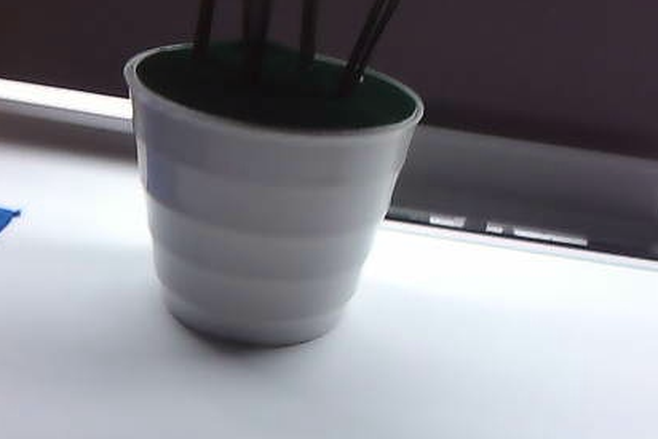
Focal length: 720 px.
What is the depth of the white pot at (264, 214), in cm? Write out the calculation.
Physical size ≈ 12.5 cm
Edge pixels: (144, 184), (381, 218)
Apparent size = sqrt((381 - 144)^2 + (218 - 184)^2) = 239 px
Depth = focal length * physical size / apparent size = 720 * 12.5 / 239 = 37.7 cm
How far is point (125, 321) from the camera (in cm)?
40.1
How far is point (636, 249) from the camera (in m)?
0.595
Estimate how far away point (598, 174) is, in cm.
64.7
